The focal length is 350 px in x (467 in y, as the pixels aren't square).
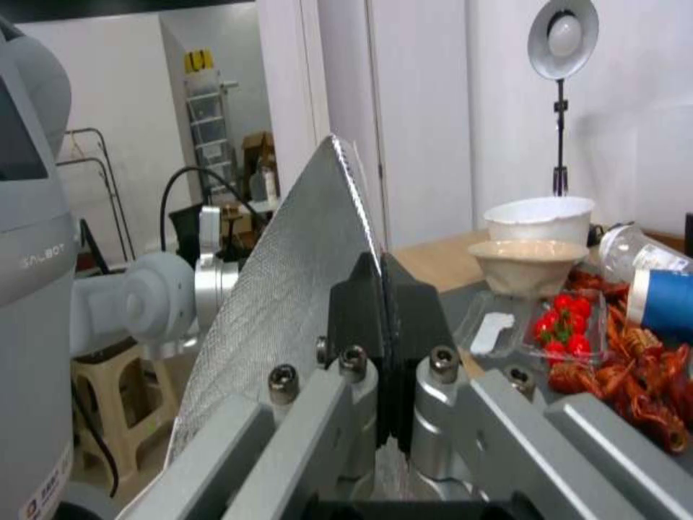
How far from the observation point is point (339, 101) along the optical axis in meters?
1.236

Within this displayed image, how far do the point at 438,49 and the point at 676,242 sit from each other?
88.4cm

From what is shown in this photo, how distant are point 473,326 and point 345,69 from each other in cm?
90.5

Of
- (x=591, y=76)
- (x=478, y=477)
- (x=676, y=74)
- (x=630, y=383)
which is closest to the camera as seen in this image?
(x=478, y=477)

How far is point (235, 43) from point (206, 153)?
3.706 ft

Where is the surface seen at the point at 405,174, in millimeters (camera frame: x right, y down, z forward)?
(215, -256, 1358)

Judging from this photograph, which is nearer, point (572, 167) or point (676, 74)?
point (676, 74)

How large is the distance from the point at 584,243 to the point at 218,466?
82.0 cm

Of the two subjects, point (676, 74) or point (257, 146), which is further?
point (257, 146)

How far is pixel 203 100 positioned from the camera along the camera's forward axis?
11.061ft

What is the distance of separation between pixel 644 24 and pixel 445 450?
1027 millimetres

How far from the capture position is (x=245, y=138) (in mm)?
4076

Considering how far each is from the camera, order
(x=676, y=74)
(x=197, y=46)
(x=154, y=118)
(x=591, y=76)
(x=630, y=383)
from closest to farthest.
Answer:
(x=630, y=383) < (x=676, y=74) < (x=591, y=76) < (x=154, y=118) < (x=197, y=46)

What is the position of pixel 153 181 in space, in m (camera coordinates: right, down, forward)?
(-1.630, -0.503, 2.871)

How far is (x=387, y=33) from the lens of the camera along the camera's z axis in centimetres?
123.6

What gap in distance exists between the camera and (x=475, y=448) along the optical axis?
78 millimetres

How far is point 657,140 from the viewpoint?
2.464 ft

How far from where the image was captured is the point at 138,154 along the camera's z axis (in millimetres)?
2796

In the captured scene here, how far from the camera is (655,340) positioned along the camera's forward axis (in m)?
0.429

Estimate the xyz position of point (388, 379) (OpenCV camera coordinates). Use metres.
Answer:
(0.011, 0.024, 0.097)

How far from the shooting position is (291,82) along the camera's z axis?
3.800ft

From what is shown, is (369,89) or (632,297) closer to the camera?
(632,297)

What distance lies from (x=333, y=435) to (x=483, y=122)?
4.844 ft
